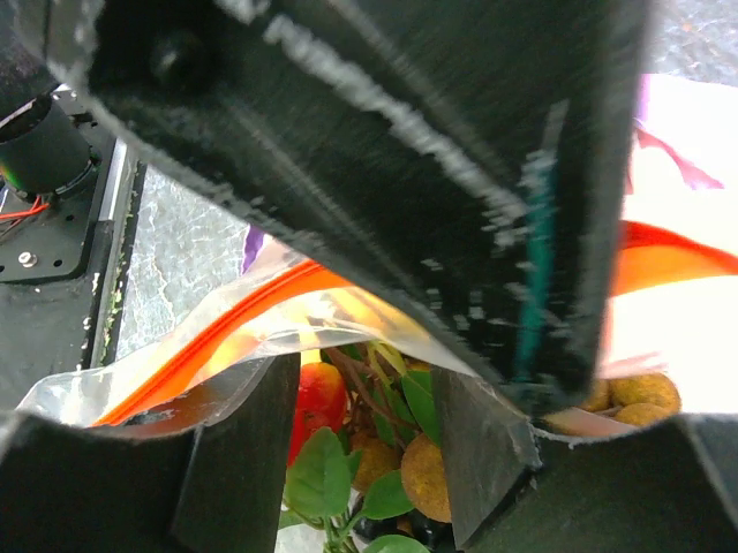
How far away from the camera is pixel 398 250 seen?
61 mm

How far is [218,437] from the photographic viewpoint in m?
0.069

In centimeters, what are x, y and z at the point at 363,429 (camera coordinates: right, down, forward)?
(-0.2, 6.6, 19.7)

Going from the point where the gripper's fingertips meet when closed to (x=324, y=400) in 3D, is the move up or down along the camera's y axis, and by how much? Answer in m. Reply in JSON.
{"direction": "down", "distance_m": 0.035}

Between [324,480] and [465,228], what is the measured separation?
15.5 centimetres

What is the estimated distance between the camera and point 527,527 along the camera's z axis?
0.066 metres

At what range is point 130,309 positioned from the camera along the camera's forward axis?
1.017ft

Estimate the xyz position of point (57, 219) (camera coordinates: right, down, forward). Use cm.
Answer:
(-23.6, -4.4, 33.8)

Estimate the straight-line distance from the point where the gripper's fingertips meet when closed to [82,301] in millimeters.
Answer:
256

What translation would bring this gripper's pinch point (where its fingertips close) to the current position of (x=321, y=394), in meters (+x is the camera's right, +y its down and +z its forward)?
(-0.018, 0.032, 0.040)

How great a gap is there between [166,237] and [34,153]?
10.4 cm

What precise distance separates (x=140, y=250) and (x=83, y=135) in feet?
0.405

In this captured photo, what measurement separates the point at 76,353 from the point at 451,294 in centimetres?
31.1

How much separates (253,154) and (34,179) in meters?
0.360

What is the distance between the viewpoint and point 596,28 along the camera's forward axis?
38 millimetres

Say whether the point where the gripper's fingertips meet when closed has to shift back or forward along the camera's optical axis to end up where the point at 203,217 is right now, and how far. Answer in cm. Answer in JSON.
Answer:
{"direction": "forward", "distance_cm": 19.7}

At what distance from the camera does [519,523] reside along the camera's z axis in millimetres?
68

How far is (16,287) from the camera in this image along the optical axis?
1.039ft

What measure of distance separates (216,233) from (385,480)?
0.227 meters

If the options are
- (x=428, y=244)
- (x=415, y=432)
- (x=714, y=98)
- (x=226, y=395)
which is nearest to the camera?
(x=428, y=244)

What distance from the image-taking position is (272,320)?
98 mm

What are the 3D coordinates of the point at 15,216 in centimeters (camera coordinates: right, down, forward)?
(-26.8, -4.7, 33.8)

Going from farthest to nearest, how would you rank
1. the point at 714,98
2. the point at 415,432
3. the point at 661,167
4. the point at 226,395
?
the point at 714,98 > the point at 661,167 > the point at 415,432 > the point at 226,395

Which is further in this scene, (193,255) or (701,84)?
(701,84)

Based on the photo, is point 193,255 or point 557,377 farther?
point 193,255

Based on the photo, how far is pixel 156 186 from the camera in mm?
363

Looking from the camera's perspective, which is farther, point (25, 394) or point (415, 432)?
point (25, 394)
